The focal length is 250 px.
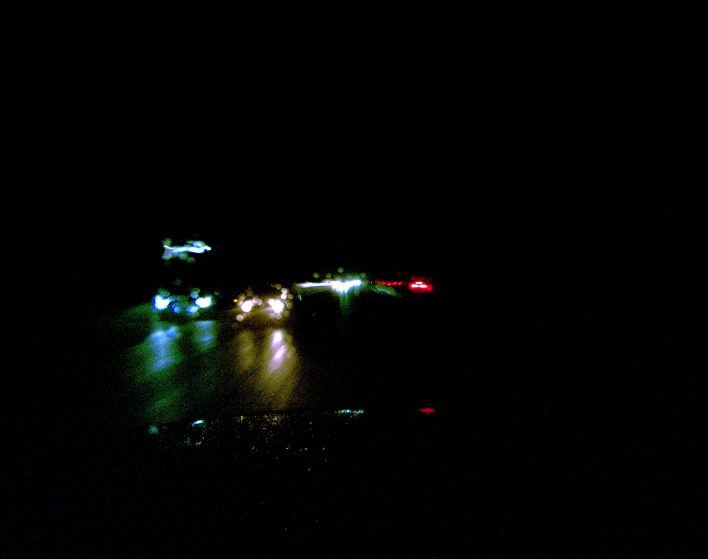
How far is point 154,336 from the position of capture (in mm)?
8302

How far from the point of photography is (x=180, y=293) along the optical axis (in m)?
11.5

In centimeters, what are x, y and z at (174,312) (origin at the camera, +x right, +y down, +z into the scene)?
(-841, 142, 1154)

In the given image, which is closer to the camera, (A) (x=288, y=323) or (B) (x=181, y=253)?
(A) (x=288, y=323)

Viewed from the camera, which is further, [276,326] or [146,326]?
[146,326]

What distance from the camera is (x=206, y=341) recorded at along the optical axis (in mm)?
7444

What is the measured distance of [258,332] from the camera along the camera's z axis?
9.08m

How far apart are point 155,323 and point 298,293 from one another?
6474 millimetres

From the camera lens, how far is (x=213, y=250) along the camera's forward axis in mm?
11935

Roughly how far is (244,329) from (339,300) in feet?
38.6

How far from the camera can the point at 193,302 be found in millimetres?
11573

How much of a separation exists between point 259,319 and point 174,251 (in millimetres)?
6225

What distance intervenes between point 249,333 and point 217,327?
6.26 feet

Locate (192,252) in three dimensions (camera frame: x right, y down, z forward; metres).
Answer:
(-7.64, -1.40, 11.63)

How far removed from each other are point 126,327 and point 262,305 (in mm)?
6215

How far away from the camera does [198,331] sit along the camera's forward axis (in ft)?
29.5

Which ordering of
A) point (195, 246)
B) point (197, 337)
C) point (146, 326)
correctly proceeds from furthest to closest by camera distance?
point (195, 246) > point (146, 326) > point (197, 337)

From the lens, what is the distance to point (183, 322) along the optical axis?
37.2 feet

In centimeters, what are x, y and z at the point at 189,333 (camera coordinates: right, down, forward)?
(-583, 180, 873)

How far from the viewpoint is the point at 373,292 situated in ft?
103

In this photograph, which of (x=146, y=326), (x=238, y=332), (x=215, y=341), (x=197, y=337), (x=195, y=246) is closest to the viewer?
(x=215, y=341)

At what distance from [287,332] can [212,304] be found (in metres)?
5.52

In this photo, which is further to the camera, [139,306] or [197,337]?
[139,306]
